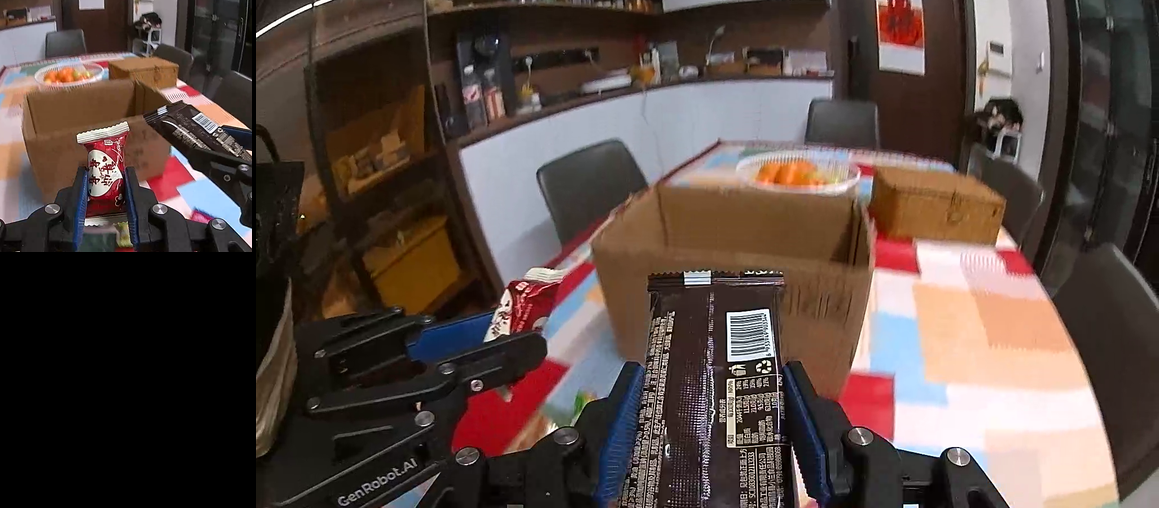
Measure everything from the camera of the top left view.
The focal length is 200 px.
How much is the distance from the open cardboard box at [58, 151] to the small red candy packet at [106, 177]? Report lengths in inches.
~6.0in
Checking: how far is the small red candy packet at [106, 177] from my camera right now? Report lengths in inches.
I'd say 4.4in.
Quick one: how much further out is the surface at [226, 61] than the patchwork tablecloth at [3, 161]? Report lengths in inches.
It's 45.2in deeper.
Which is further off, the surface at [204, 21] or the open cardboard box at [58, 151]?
That would be the surface at [204, 21].
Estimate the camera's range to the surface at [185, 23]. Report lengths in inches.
72.1in.
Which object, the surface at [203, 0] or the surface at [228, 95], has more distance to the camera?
The surface at [203, 0] is deeper.
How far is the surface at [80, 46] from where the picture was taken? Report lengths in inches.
Maybe 65.4in.
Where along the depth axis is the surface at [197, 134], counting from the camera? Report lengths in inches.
The camera is 6.1in from the surface at [197, 134].
